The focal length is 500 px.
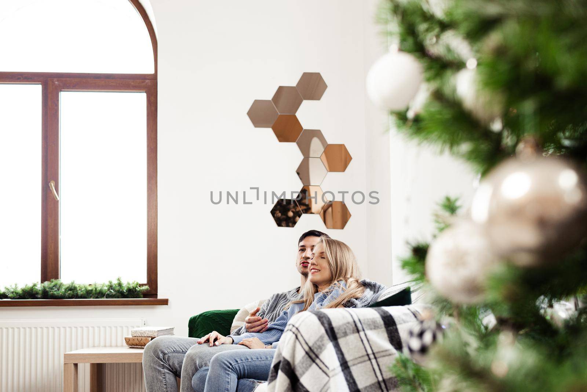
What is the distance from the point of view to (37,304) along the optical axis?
332 cm

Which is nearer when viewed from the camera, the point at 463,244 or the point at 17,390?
the point at 463,244

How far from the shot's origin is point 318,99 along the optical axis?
362 centimetres

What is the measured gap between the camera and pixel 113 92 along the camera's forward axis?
3.74m

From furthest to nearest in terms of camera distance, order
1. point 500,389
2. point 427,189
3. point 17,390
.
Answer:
point 17,390
point 427,189
point 500,389

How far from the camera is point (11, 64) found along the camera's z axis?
3719 mm

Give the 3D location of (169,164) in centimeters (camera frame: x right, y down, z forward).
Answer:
(-87, -22, 350)

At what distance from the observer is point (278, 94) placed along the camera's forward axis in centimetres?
359

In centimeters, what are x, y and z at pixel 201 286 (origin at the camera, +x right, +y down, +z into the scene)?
(-63, 62, 343)

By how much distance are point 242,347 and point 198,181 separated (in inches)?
61.8

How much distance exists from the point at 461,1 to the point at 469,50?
11cm

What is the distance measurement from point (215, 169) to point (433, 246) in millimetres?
3106

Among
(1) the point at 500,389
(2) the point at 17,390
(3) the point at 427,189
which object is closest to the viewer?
(1) the point at 500,389

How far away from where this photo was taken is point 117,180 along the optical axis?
3.67 metres

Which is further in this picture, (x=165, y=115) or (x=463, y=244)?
(x=165, y=115)

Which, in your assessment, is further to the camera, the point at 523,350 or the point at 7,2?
the point at 7,2

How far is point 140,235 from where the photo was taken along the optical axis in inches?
143

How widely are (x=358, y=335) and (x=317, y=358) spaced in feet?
0.35

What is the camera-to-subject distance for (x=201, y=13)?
3604mm

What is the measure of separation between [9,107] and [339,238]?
2611 mm

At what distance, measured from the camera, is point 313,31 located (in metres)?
3.66

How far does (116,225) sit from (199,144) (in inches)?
33.8

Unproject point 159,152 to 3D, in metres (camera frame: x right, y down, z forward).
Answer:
(-0.94, -0.30, 3.49)
